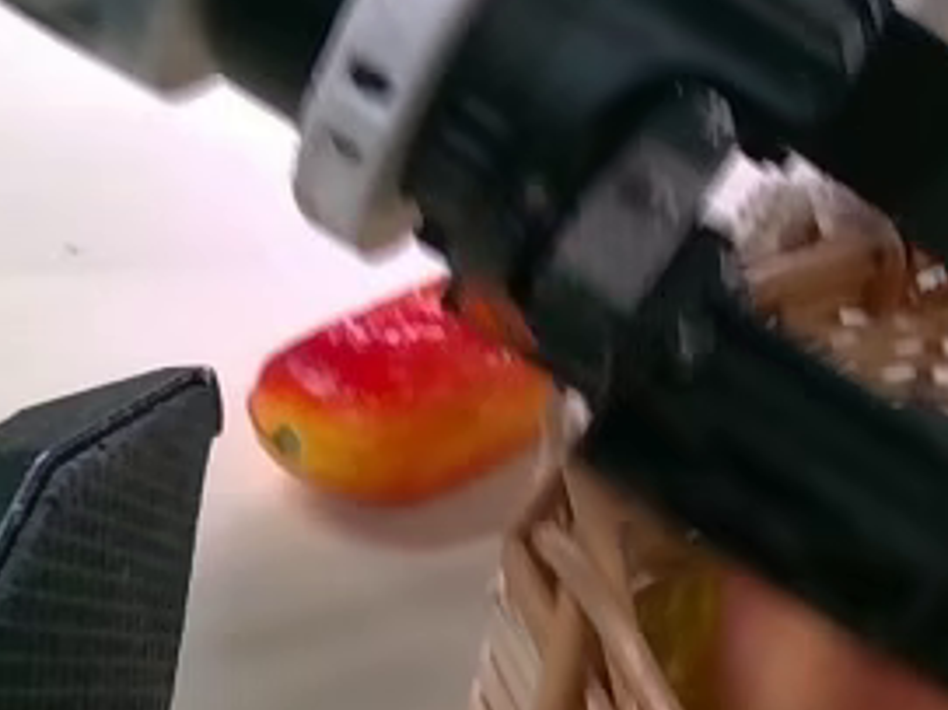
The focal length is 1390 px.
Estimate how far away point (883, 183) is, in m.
0.184
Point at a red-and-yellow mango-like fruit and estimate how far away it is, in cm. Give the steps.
Location: (390, 407)
Endpoints: (356, 316), (444, 491)
Size in pixels = √((444 - 356)² + (491 - 316)²) = 196 px
Real size ≈ 4.4 cm
Depth = focal length · real size / size in pixels = 1390 · 4.4 / 196 = 31.2 cm
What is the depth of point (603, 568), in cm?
15.1
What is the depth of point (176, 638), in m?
0.094
